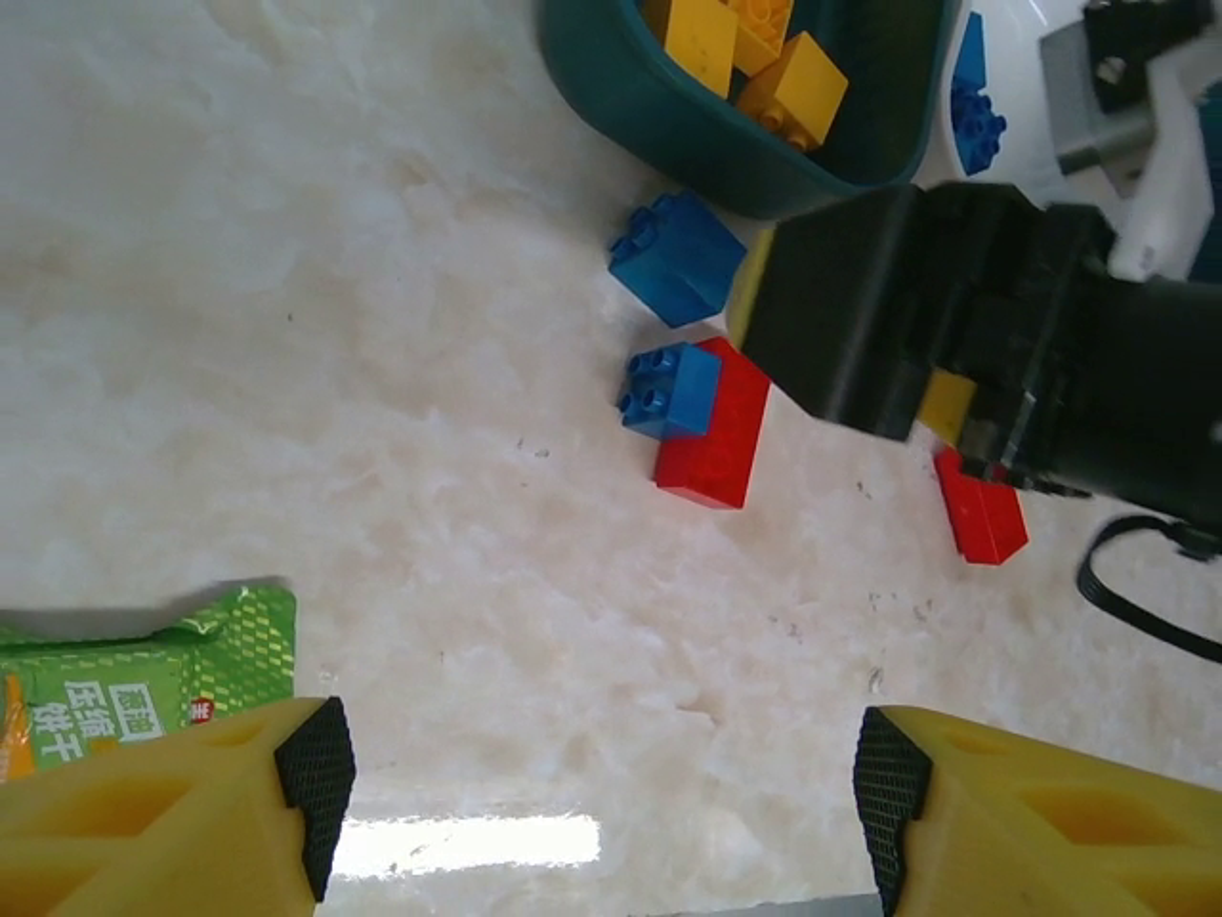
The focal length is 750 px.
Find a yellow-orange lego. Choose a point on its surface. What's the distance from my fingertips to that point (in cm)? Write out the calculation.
Where the fingertips would meet: at (604, 739), depth ≈ 9.4 cm
Yellow-orange lego: at (795, 96), depth ≈ 31.4 cm
Ahead = object depth - fingertip depth = 31.4 - 9.4 = 22.0 cm
Right of the fingertips ≈ 8.2 cm
Down from the fingertips ≈ -18.9 cm
Straight-line distance = √(ahead² + right² + down²) = √(22.0² + 8.2² + (-18.9)²) = 30.1 cm
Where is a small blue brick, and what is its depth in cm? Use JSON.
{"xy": [669, 400], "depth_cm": 27.9}
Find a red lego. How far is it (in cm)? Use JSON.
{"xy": [707, 469], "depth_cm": 29.6}
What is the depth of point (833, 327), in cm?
18.8
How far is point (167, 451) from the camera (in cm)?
22.1
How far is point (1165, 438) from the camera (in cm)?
16.6
